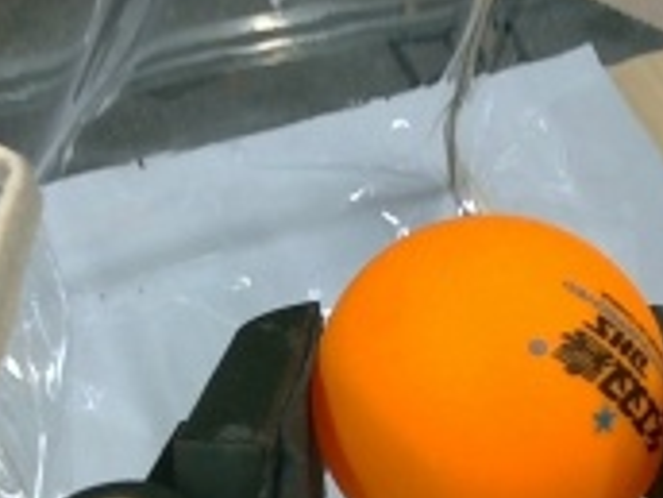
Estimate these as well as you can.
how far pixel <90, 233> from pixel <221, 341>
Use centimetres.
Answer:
Around 7.8 centimetres, point to point.
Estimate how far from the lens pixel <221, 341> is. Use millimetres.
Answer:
354 millimetres from the camera.
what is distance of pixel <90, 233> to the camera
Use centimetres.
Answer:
Maybe 37.9 centimetres.
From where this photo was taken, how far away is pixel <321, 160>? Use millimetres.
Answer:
Approximately 406 millimetres.
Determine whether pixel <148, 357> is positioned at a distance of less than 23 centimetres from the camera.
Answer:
no
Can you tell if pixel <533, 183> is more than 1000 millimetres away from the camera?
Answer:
no
